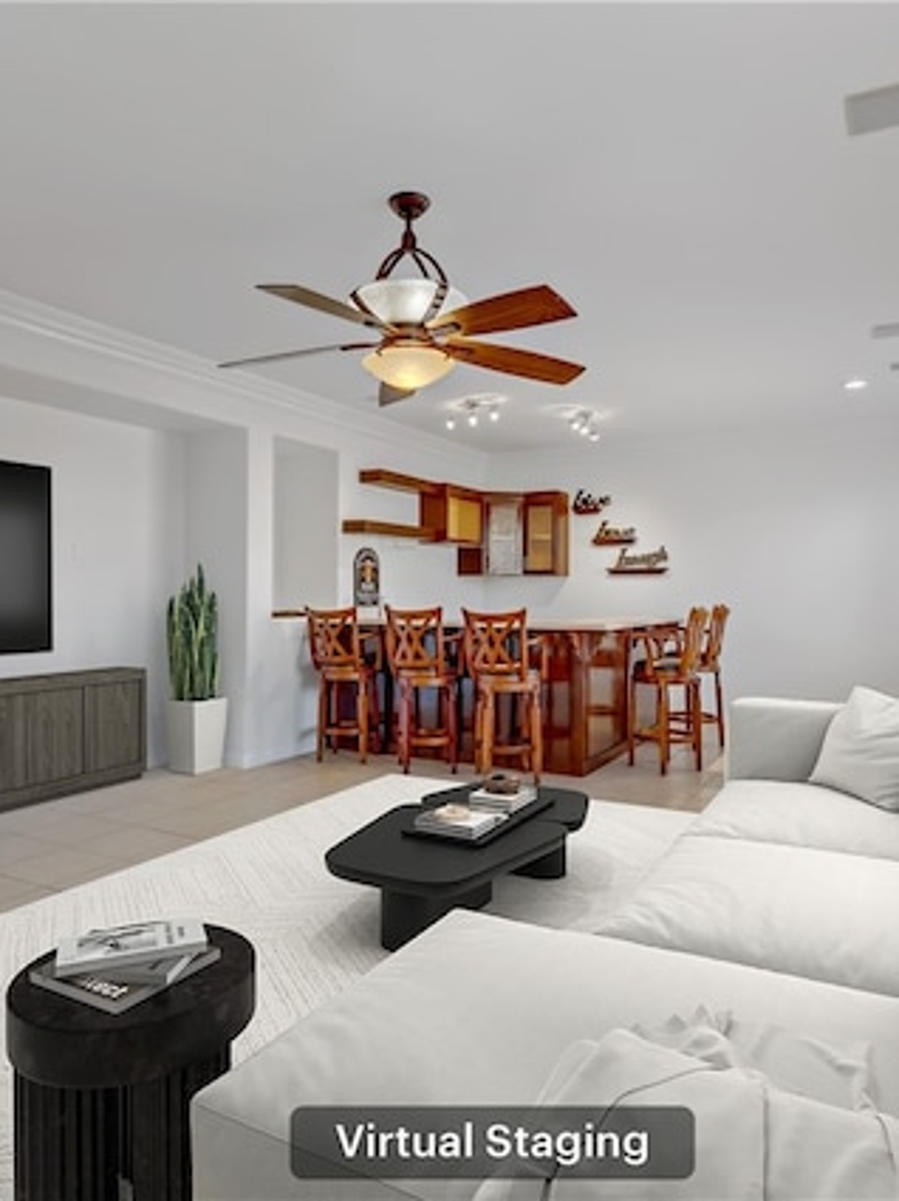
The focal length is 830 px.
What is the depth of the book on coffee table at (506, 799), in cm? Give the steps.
Edges: (468, 801), (537, 797)
Actual span ≈ 27.0 cm
Span in pixels = √((537 - 468)² + (801 - 797)²) = 69 px
Distance from the camera = focal length × actual span / span in pixels = 830 × 27.0 / 69 = 324.8 cm
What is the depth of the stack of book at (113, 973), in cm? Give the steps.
Edges: (58, 994), (202, 923)
Actual span ≈ 30.3 cm
Span in pixels = √((202 - 58)² + (994 - 923)²) = 161 px
Distance from the camera = focal length × actual span / span in pixels = 830 × 30.3 / 161 = 156.2 cm
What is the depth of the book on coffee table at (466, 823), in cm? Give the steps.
Edges: (418, 814), (499, 827)
Actual span ≈ 29.2 cm
Span in pixels = √((499 - 418)² + (827 - 814)²) = 82 px
Distance from the camera = focal length × actual span / span in pixels = 830 × 29.2 / 82 = 295.6 cm
